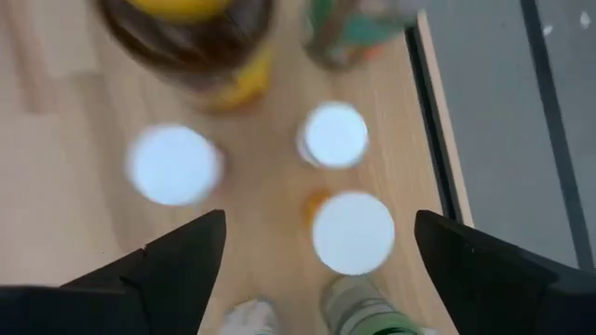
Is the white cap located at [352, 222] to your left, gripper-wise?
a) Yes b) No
b
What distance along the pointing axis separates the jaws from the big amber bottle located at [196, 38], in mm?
27 mm
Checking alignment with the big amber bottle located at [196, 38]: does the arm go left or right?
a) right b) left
b
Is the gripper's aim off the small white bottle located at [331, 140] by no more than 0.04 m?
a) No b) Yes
b
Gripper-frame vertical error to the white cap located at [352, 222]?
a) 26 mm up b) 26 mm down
b
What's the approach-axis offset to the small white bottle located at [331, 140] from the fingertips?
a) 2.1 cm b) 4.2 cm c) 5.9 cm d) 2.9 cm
c
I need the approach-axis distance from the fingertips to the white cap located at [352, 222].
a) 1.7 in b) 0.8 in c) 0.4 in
a
